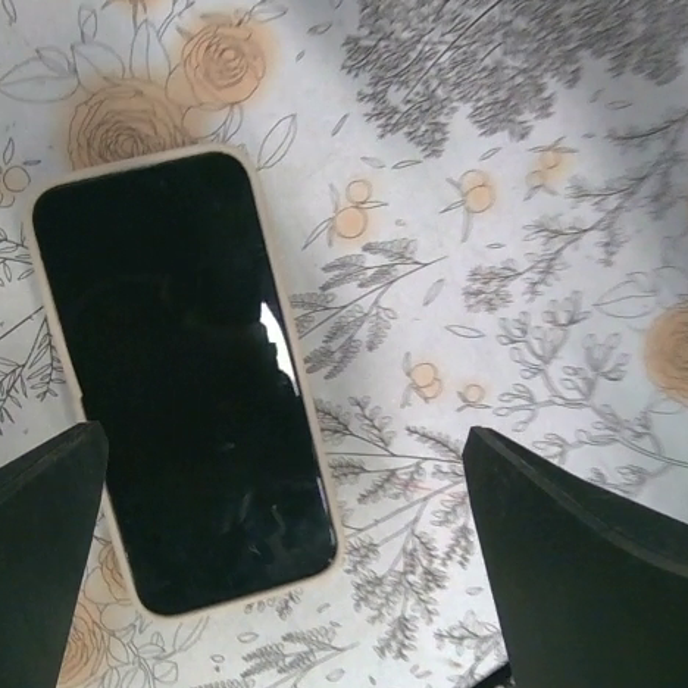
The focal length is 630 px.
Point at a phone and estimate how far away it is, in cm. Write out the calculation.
Location: (183, 360)
Edges: (130, 160), (242, 597)
Apparent span = sqrt((242 - 130)^2 + (597 - 160)^2) = 451 px
Real span ≈ 14.8 cm
Depth = focal length * real span / apparent span = 630 * 14.8 / 451 = 20.7 cm
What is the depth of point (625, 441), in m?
0.241
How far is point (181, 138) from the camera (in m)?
0.209
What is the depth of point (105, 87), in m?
0.204
